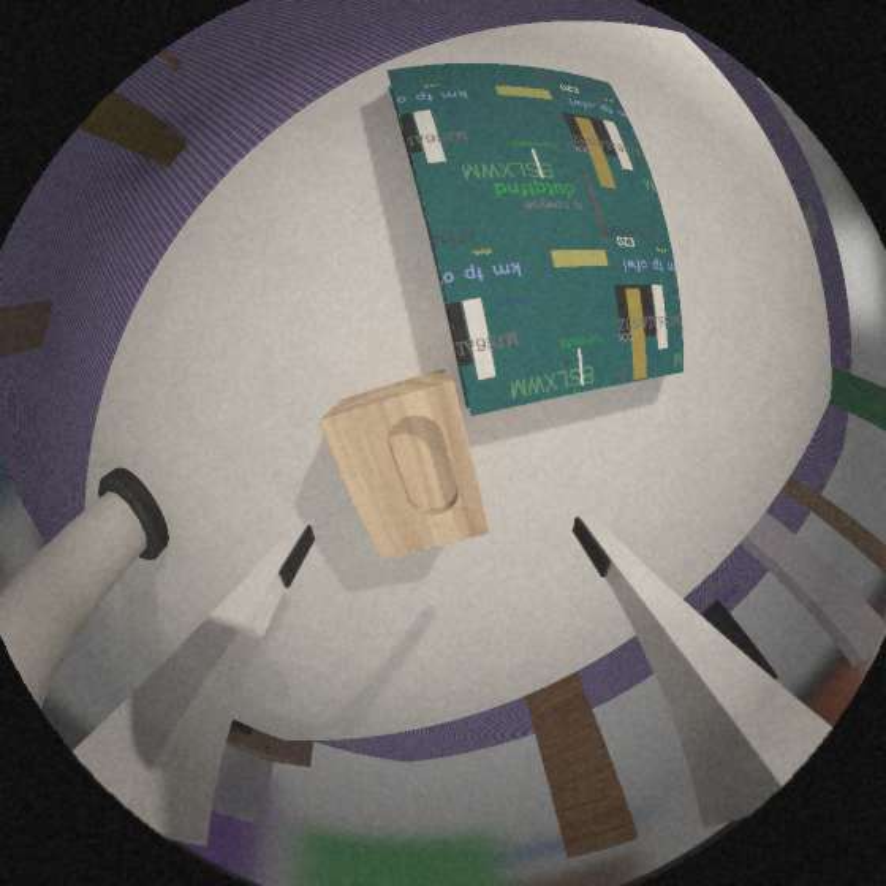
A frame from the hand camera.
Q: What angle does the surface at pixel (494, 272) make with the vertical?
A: 90 deg.
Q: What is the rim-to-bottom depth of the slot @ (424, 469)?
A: 6 mm.
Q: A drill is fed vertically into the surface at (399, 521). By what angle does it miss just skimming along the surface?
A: 90 deg.
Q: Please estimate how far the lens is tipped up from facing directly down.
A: 22 deg.
